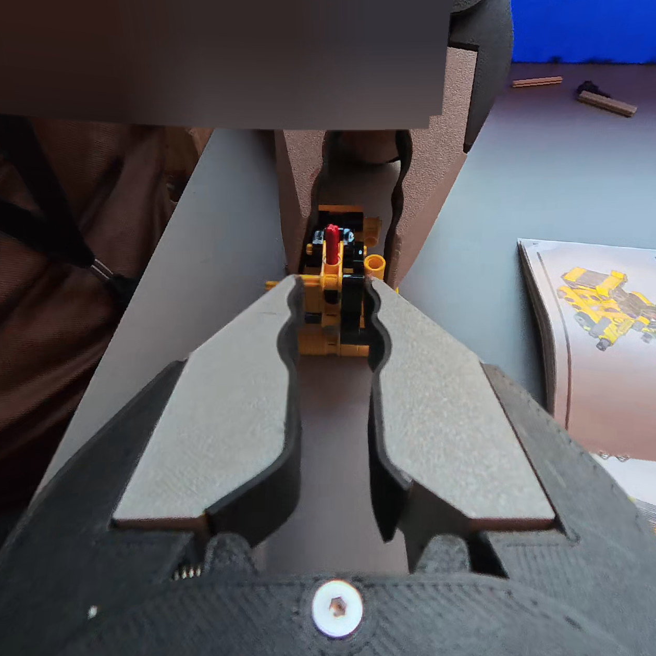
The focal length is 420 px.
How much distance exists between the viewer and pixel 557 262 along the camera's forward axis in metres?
0.212

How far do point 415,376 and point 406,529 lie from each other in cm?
3.1

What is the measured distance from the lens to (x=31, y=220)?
24.3 centimetres

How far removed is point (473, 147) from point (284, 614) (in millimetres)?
300

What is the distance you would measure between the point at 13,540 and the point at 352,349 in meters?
0.137

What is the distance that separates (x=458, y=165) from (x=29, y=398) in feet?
0.918

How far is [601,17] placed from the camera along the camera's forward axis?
30.5cm

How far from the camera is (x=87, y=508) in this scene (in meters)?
0.066

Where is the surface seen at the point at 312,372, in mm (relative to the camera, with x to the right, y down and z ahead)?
(-6, 20, 194)

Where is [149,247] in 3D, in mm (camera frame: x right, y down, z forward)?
(-133, -62, 319)

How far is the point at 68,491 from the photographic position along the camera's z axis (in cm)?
6.9

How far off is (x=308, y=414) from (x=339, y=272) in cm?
6.6

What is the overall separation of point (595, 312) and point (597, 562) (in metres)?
0.158

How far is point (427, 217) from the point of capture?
0.164m

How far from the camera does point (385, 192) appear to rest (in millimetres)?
260

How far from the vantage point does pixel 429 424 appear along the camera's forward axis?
79mm

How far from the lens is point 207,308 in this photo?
0.706 feet

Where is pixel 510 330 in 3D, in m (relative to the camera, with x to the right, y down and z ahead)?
(0.089, 0.001, 0.202)
